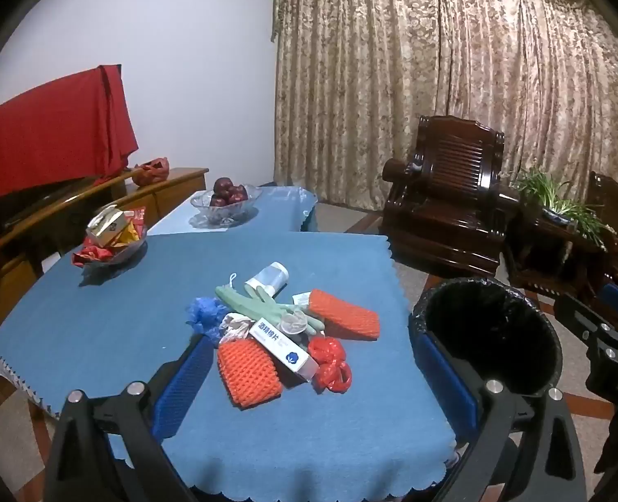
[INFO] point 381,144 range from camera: 2087 mm
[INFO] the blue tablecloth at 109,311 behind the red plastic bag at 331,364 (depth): 117 mm
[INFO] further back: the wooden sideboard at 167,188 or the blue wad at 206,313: the wooden sideboard
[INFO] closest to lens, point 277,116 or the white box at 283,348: the white box at 283,348
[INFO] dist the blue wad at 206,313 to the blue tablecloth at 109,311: 330 mm
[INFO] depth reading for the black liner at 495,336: 456 mm
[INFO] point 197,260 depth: 638 mm
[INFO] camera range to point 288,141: 2552 mm
